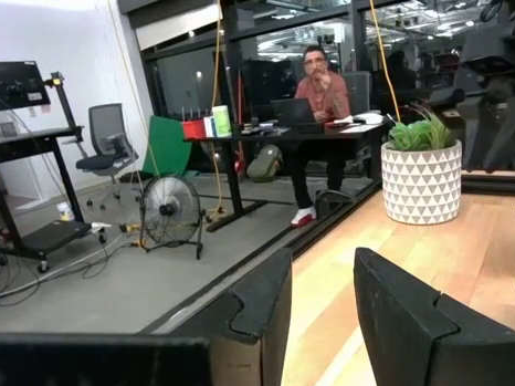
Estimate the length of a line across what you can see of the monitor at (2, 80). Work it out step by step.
Real size: about 32.5 cm
Endpoints: (1, 62), (6, 109)
Size in the image = sqrt((6 - 1)^2 + (109 - 62)^2) = 47 px
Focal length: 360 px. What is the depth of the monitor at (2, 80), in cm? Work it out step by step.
Distance from the camera = focal length * real size / size in the image = 360 * 32.5 / 47 = 248.9 cm
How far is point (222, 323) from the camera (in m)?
0.061
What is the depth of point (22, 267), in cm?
266.3
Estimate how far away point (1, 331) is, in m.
1.919
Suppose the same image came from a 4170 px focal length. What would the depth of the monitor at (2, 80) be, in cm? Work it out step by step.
Distance from the camera = focal length * real size / size in the image = 4170 * 32.5 / 47 = 2883.5 cm
